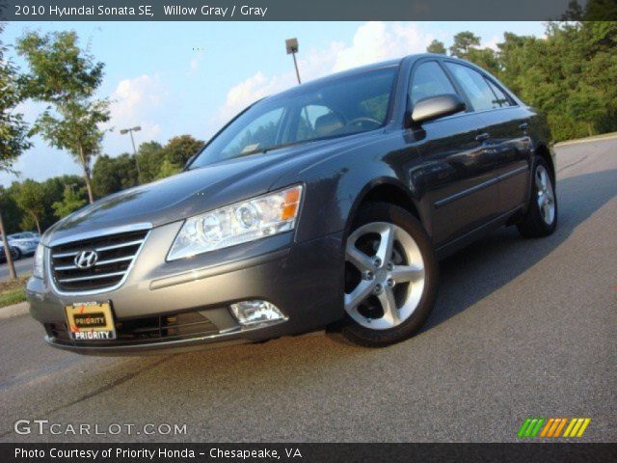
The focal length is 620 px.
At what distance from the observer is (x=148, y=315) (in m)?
2.79

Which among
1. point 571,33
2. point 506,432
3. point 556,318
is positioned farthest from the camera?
point 571,33

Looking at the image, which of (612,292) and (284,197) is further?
(612,292)

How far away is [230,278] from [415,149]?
5.14ft

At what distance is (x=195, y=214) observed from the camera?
9.20 feet

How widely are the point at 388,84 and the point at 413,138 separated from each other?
51 centimetres

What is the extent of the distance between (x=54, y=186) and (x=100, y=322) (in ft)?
256

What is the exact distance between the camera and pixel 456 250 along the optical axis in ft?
13.3

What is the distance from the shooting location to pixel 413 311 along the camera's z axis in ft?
11.0

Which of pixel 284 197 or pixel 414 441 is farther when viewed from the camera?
pixel 284 197

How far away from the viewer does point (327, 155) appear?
10.4ft

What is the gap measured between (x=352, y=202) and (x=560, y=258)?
2.41 meters

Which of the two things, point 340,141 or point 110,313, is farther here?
point 340,141

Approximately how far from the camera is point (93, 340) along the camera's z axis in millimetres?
2986

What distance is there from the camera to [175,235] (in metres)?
2.78

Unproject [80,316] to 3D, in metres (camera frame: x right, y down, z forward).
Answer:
(-1.09, 0.41, 2.99)

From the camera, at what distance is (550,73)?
2141 inches

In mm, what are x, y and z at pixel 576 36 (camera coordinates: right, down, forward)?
(22743, -16537, 52938)

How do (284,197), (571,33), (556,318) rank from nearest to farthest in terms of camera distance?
1. (284,197)
2. (556,318)
3. (571,33)

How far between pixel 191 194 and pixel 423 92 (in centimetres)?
203

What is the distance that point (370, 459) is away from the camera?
2129 mm

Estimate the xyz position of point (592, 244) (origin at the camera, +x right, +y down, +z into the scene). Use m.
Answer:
(2.29, 0.11, 5.05)

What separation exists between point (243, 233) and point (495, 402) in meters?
1.25
